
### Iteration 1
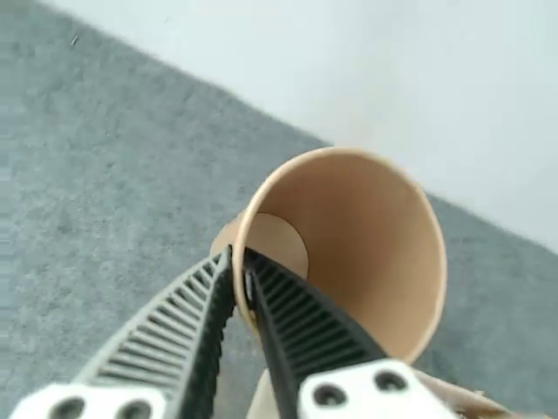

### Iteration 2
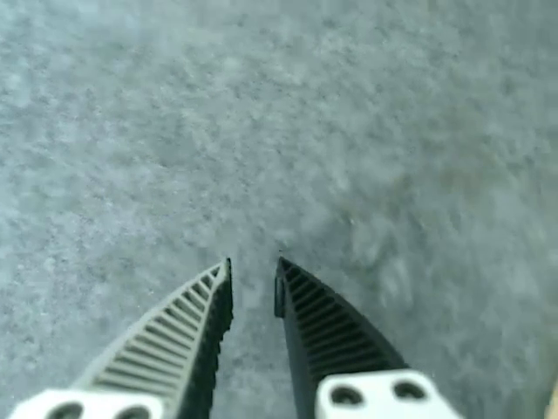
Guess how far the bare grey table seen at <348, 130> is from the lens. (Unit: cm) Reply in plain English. 16.8 cm.
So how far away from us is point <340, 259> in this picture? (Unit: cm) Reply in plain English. It's about 15.9 cm away.
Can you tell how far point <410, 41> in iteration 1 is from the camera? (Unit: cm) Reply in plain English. It's 30.2 cm away.
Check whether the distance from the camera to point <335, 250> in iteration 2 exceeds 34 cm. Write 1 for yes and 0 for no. 0
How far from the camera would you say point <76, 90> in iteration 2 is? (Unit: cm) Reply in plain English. It's roughly 16.6 cm from the lens.
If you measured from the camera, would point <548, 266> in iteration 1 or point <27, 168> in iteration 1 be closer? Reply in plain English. Point <27, 168> in iteration 1 is closest.
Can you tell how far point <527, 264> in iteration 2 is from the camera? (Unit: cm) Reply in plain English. Maybe 16.1 cm.
